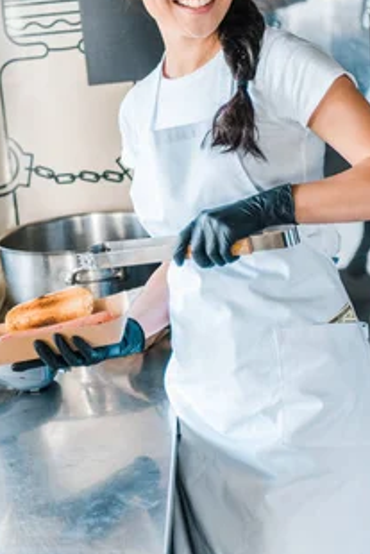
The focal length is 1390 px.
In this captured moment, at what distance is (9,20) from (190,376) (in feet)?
4.38

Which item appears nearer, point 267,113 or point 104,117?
point 267,113

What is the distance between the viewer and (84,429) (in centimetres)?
256

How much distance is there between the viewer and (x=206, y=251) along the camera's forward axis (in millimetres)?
2199

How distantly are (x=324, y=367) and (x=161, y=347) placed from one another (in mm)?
789

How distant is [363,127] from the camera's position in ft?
7.14

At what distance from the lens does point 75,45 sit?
339 centimetres

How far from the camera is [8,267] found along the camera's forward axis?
3088mm

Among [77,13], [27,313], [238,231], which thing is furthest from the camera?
[77,13]

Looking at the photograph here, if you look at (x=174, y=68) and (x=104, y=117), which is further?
(x=104, y=117)

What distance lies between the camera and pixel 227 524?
7.81ft

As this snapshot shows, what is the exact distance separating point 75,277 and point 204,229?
41 cm

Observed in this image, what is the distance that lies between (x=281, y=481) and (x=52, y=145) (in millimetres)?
1391

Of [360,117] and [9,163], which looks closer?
[360,117]

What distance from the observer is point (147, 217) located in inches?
98.0

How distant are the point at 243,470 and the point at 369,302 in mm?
1822

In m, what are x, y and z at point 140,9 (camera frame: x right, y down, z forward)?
(-0.11, -0.65, 3.38)

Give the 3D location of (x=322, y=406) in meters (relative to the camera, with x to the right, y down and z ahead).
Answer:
(0.22, 0.21, 2.27)

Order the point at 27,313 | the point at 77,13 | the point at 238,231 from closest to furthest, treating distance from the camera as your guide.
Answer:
the point at 238,231 < the point at 27,313 < the point at 77,13

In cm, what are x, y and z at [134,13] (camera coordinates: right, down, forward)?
(-12, -64, 338)

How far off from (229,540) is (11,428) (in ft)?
1.58

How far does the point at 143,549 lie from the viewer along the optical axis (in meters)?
2.02

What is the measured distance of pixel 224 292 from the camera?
7.64 feet
